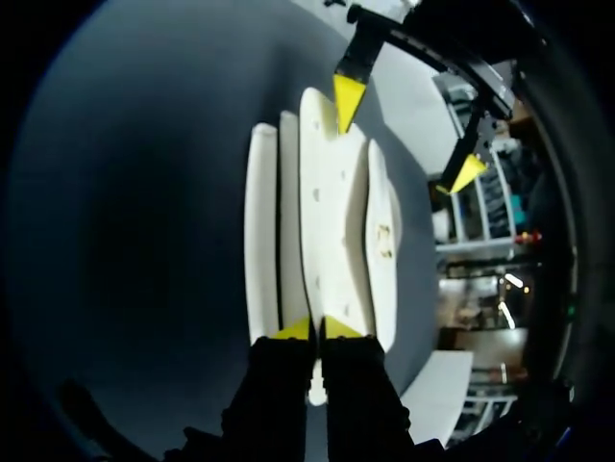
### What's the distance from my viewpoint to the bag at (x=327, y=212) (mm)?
It's 122 mm away.

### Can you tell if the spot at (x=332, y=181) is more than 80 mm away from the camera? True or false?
True.

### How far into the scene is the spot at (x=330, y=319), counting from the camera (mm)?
Depth: 103 mm.

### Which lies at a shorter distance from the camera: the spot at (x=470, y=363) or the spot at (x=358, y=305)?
The spot at (x=358, y=305) is nearer the lens.

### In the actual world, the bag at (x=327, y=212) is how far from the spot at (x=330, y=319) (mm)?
Straight line: 62 mm.

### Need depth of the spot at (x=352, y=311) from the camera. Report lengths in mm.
Its depth is about 129 mm.

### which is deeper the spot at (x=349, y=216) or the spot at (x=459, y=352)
The spot at (x=459, y=352) is further.

